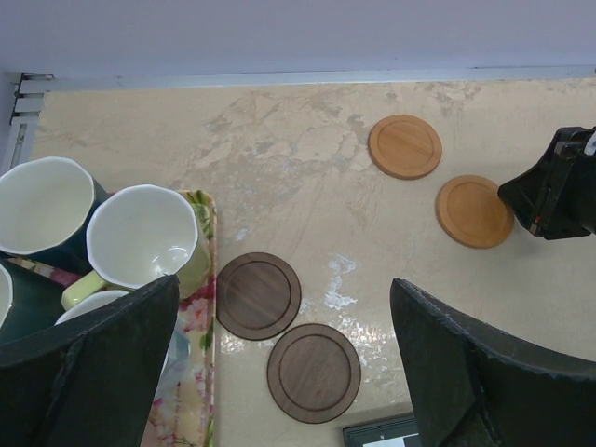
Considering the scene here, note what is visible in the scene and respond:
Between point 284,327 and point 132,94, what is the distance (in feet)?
1.154

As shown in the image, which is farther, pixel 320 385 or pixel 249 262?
pixel 249 262

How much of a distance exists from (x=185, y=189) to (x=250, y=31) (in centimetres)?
21.2

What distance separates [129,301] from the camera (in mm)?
111

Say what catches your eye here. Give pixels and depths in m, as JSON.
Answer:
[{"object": "cups", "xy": [144, 237], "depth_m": 0.327}, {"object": "coasters", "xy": [405, 146], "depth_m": 0.442}]

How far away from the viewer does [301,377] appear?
0.344 metres

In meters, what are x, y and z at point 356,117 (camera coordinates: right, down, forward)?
(0.066, -0.138, 0.461)

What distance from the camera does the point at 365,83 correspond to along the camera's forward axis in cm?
48.2

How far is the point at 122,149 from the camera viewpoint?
430 millimetres

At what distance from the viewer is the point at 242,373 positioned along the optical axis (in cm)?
34.7

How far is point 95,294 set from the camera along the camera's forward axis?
0.248m

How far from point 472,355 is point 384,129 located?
404 mm

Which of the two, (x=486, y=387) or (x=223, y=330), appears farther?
(x=223, y=330)

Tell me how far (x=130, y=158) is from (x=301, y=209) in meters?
0.211

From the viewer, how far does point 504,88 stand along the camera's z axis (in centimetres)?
49.0

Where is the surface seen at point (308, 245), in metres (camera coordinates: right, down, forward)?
(0.005, 0.021, 0.397)

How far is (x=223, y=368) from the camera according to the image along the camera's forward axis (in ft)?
1.142

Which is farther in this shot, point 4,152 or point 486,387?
point 4,152
